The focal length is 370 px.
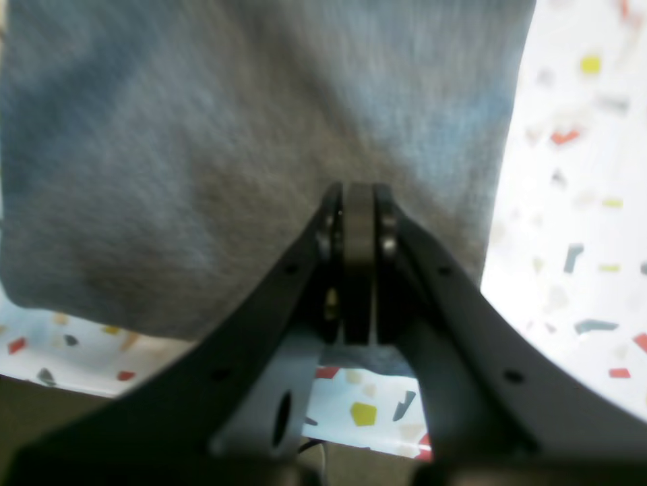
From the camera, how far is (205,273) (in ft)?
0.634

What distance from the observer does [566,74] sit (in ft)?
0.498

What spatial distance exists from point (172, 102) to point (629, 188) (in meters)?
0.218

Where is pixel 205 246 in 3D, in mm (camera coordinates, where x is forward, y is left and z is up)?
(192, 58, -2)

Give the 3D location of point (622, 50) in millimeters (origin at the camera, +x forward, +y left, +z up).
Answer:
(147, -130, 84)

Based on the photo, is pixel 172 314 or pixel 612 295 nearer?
pixel 612 295

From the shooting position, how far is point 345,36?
16.9cm

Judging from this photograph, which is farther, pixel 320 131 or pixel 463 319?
pixel 320 131

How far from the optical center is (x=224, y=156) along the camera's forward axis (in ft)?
0.611

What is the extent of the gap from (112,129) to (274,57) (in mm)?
89

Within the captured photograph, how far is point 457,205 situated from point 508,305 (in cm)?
5.3

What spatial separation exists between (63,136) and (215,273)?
10.3cm

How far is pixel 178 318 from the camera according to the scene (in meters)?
0.198

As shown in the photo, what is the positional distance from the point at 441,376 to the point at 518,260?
11.6cm

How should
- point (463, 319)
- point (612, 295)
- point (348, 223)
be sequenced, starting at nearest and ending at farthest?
point (463, 319) → point (348, 223) → point (612, 295)

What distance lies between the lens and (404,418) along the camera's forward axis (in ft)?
0.587

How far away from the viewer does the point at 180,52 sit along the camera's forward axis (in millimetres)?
185

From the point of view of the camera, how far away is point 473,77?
0.160 metres

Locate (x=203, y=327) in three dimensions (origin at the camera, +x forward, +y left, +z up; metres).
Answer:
(0.196, 0.060, -0.043)

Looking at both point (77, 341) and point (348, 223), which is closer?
point (348, 223)

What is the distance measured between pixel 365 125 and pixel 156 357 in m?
0.158

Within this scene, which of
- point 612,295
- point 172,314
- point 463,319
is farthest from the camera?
point 172,314

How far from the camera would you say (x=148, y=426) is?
51 millimetres
